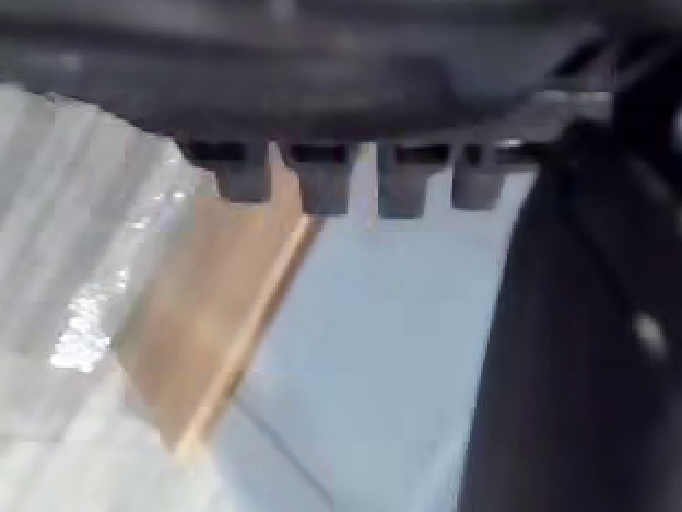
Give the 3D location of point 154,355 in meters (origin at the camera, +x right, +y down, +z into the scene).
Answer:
(-0.209, 0.112, 0.744)

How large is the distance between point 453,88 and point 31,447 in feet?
3.228

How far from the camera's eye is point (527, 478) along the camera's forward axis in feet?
0.200

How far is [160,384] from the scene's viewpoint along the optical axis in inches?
28.48

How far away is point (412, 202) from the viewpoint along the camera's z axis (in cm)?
14.1

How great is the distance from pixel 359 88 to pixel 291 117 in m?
0.013

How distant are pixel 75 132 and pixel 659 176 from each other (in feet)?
2.476

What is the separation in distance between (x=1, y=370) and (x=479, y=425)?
86.6 centimetres

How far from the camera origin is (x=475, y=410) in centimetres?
7.4

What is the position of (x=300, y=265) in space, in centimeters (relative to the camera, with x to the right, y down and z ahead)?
(-3.7, 1.0, 60.9)

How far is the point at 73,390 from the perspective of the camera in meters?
0.899

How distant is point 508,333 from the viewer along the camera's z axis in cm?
6.5

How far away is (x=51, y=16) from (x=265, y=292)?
586 millimetres

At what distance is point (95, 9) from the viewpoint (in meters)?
0.046

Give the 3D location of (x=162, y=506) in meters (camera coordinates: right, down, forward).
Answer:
(-0.299, 0.422, 1.130)

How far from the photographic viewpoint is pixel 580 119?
0.059 m

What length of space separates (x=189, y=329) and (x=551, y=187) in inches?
26.67

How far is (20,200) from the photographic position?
725 mm
